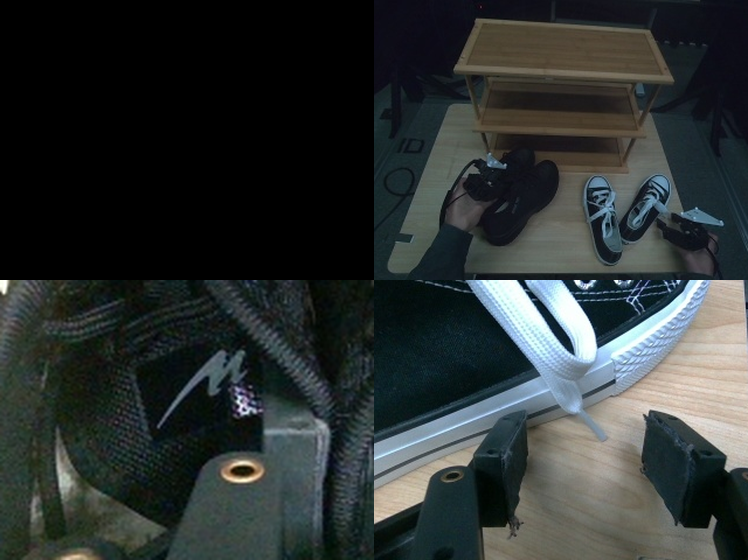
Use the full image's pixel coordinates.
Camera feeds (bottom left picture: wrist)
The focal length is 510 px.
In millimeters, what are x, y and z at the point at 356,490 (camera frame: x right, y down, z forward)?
(27, 11, 79)

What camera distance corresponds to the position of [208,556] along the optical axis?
0.060 metres

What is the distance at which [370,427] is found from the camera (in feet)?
0.253

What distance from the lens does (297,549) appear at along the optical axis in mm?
83

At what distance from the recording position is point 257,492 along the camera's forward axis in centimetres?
7.0

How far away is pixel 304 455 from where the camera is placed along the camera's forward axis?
7.9cm

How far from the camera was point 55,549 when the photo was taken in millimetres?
67

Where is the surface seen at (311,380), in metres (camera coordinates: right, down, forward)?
(0.020, -0.006, 0.081)

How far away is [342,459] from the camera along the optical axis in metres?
0.078

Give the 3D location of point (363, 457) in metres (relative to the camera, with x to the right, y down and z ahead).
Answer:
(0.028, 0.006, 0.078)

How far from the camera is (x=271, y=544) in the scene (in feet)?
0.200

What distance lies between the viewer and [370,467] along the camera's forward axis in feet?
0.259
